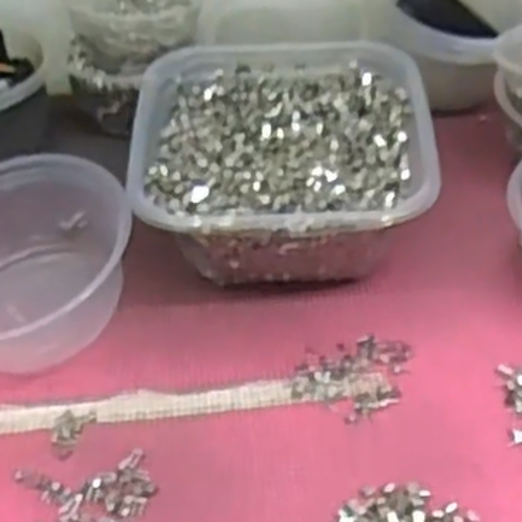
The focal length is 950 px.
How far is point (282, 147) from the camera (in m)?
0.56
